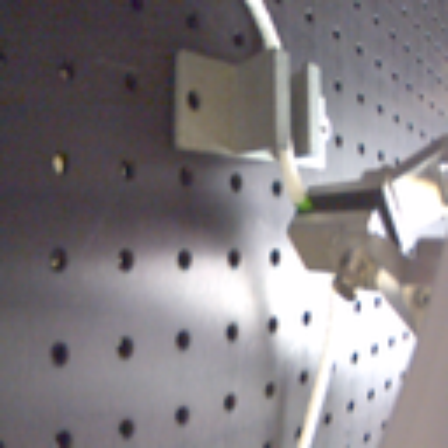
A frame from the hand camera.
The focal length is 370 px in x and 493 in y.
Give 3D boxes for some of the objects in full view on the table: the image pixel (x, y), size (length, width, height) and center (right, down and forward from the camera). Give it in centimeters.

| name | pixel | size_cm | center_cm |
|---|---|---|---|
| gray bracket | [222, 106] | [3.4, 3.0, 2.9] | [0.2, -3.6, 13.8] |

